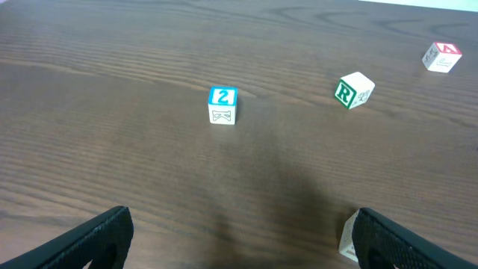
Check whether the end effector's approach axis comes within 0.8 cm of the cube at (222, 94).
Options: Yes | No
No
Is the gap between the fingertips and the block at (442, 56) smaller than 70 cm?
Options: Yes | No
Yes
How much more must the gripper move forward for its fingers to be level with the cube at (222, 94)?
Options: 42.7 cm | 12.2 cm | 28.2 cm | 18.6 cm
18.6 cm
